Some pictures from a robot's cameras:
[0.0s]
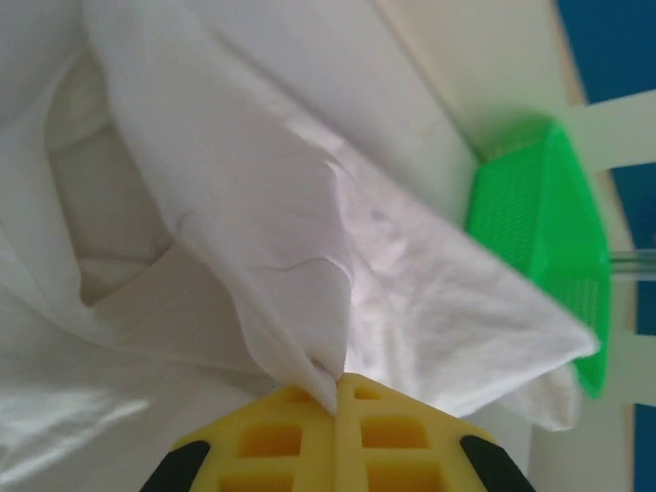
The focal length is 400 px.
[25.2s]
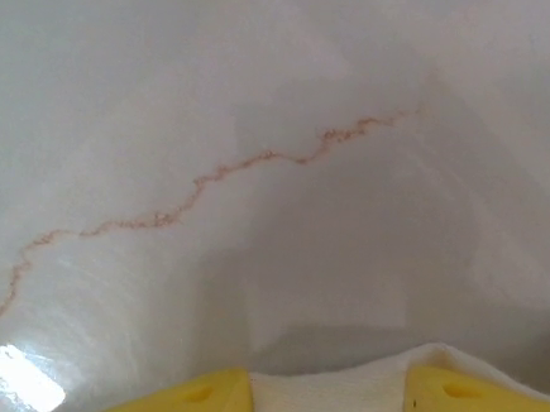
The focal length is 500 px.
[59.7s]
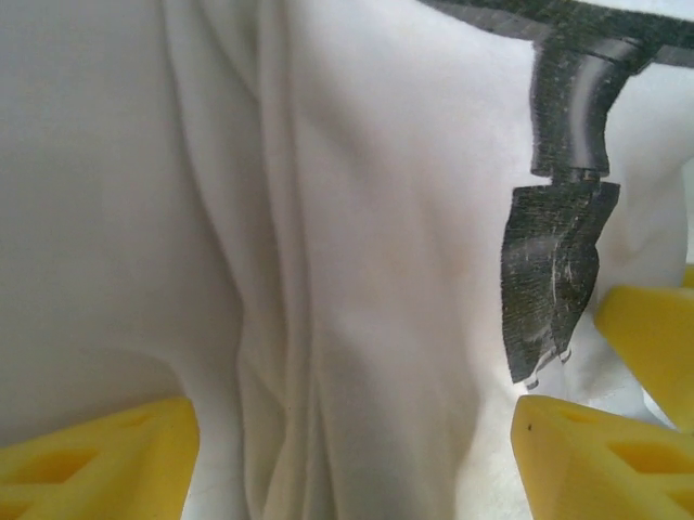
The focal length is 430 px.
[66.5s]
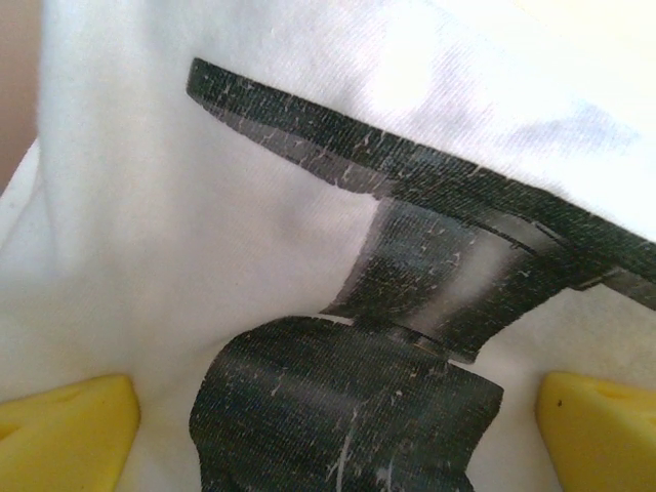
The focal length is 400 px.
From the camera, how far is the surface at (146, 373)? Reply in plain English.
In this image, the depth of the surface at (146, 373) is roughly 9.6 cm.

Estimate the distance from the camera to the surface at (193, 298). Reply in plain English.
The z-distance from the camera to the surface at (193, 298) is 9.5 cm.

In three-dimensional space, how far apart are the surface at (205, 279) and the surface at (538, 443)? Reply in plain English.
The distance of the surface at (205, 279) from the surface at (538, 443) is about 8.5 cm.

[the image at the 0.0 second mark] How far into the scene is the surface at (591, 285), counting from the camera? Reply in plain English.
From where the picture was taken, the surface at (591, 285) is about 67.7 cm away.

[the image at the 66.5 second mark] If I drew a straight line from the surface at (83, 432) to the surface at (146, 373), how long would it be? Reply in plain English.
The distance from the surface at (83, 432) to the surface at (146, 373) is 2.1 cm.

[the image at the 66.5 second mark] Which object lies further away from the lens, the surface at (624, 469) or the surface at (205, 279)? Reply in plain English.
Measured from the camera, the farther of the surface at (624, 469) and the surface at (205, 279) is the surface at (205, 279).

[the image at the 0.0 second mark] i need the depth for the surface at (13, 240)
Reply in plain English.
The surface at (13, 240) is at a depth of 17.3 cm.

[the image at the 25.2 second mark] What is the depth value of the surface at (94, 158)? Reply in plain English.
From where the picture was taken, the surface at (94, 158) is about 9.1 cm away.

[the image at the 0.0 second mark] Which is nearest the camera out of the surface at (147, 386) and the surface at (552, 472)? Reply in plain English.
In the depth comparison of the surface at (147, 386) and the surface at (552, 472), the closer one is the surface at (147, 386).

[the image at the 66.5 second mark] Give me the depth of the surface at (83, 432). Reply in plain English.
By my estimate, the surface at (83, 432) is 7.6 cm from the camera.

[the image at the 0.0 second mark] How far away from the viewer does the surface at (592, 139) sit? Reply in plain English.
The surface at (592, 139) has a depth from the camera of 49.0 cm.

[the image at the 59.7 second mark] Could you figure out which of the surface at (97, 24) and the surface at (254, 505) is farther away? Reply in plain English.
Between the surface at (254, 505) and the surface at (97, 24), the one that lies farther from the camera is the surface at (254, 505).

